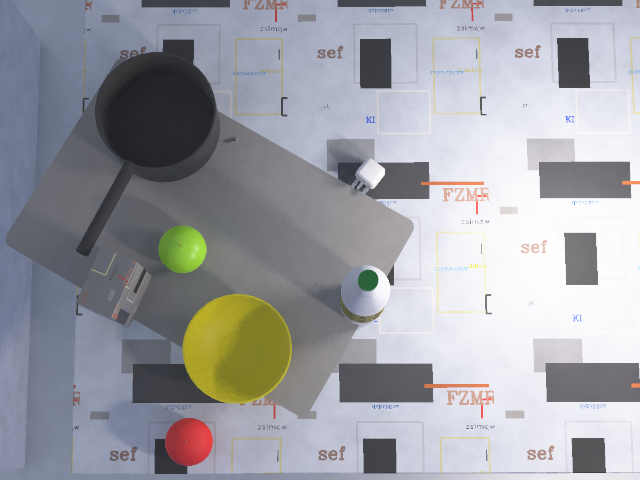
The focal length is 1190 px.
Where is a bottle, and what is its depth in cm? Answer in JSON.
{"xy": [364, 294], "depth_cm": 178.1}
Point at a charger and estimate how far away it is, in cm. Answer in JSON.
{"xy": [368, 175], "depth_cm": 202.1}
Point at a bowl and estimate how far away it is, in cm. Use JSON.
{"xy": [237, 348], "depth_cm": 201.2}
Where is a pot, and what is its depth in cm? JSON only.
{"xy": [153, 125], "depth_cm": 207.6}
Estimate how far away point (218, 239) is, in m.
2.047
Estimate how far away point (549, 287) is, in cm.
203.1
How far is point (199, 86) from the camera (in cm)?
207.9
